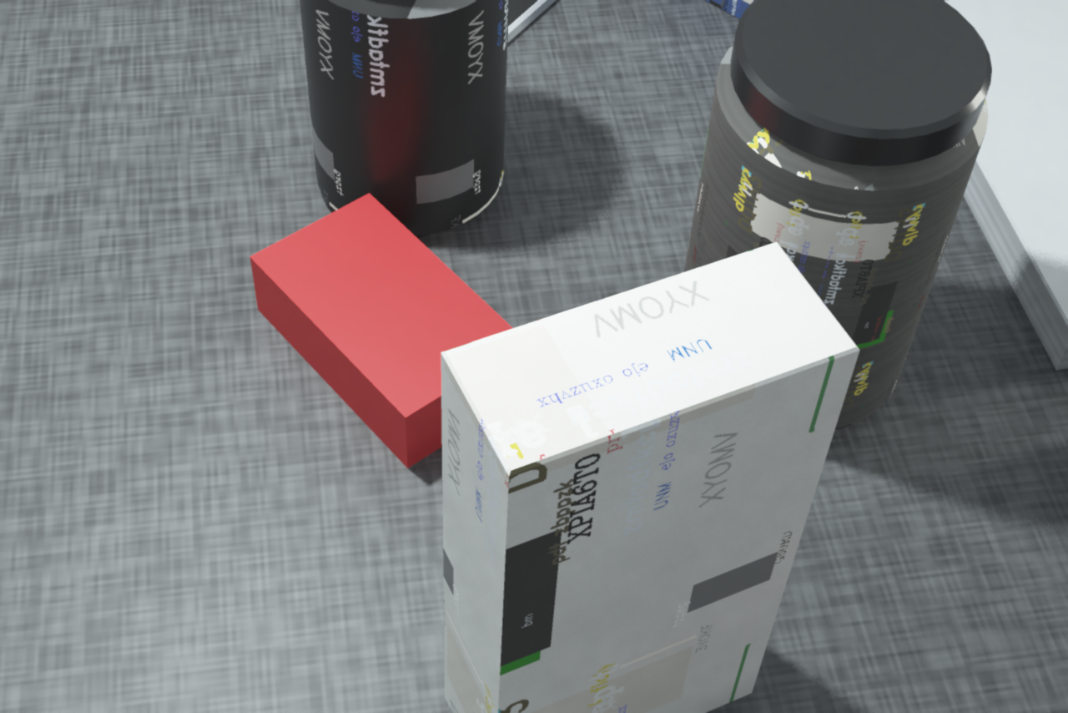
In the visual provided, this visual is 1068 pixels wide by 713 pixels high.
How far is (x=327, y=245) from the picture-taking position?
587mm

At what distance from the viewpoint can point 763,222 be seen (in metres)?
0.498

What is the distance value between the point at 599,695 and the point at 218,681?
0.132 m

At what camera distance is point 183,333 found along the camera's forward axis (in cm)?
59.6

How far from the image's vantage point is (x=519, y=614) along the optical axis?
395mm

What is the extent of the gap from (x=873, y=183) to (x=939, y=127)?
0.025 meters

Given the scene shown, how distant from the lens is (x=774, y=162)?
479 millimetres

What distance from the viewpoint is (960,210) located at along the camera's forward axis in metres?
0.656

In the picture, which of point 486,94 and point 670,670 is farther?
point 486,94

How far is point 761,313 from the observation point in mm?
377

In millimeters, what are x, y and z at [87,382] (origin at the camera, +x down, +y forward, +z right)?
(10, 579, -168)

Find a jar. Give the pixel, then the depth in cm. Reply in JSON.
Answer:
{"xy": [846, 160], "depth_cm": 47.0}

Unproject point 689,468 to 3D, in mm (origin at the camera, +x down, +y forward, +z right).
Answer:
(27, 378, 38)

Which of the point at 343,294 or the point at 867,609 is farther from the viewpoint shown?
the point at 343,294

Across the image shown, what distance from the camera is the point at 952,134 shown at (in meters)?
0.471

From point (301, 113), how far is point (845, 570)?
12.28 inches

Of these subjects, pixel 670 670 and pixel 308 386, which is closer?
pixel 670 670

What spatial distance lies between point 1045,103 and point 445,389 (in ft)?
1.315
